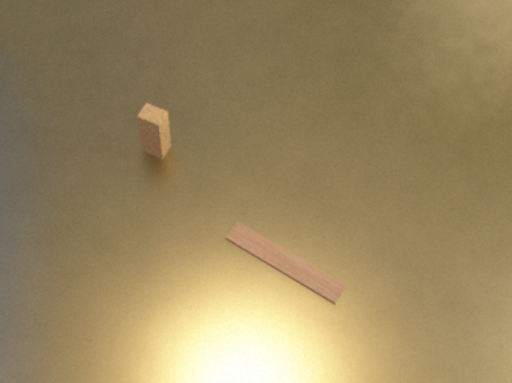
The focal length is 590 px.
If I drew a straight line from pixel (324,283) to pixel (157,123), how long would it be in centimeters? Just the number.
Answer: 31.0
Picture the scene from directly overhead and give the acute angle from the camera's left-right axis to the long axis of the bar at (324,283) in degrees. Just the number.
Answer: 32
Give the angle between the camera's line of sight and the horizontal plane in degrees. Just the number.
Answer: 59
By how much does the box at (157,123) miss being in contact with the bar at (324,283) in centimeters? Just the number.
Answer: 15.1
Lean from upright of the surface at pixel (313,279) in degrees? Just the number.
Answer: 89
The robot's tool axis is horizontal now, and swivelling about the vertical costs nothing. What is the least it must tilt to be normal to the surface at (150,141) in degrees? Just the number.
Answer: 0
